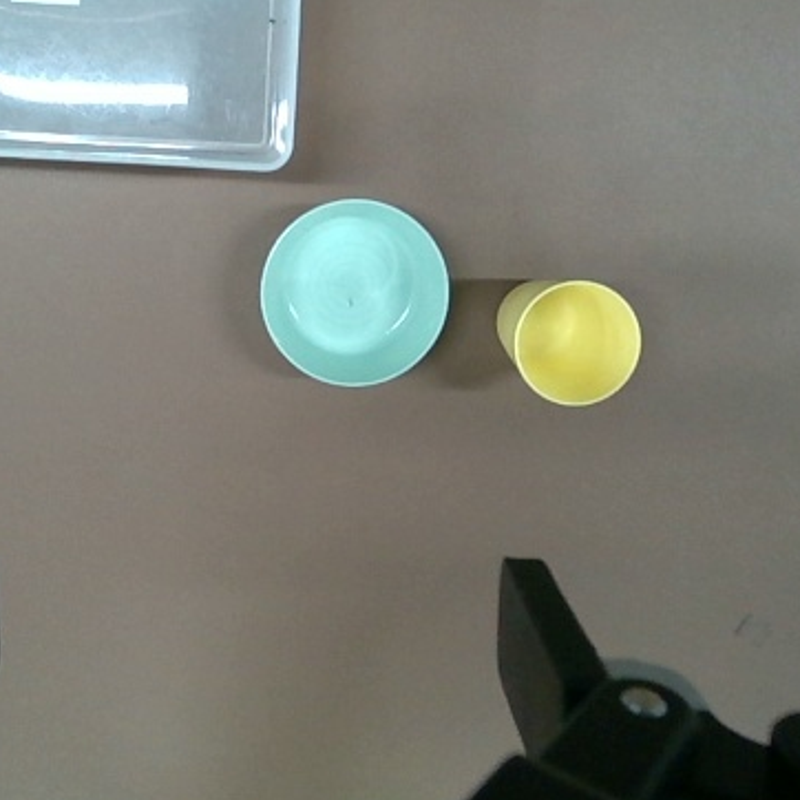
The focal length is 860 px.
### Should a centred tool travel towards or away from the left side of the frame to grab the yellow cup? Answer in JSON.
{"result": "away from"}

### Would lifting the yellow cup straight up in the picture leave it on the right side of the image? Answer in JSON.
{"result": "yes"}

